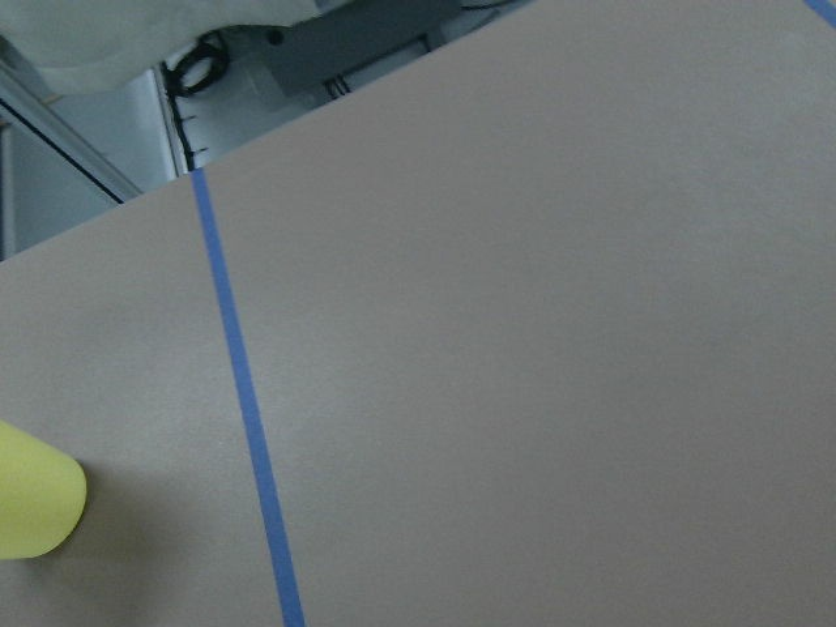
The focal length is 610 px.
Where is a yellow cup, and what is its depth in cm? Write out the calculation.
Position in the image: (42, 480)
Opposite edges: (43, 443), (43, 554)
Size in pixels = 554 − 443 = 111 px
Physical size ≈ 6.1 cm
Depth = focal length × physical size / size in pixels = 610 × 6.1 / 111 = 33.5 cm
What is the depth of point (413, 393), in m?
0.328
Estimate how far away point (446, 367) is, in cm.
32.9
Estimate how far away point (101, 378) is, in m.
0.392
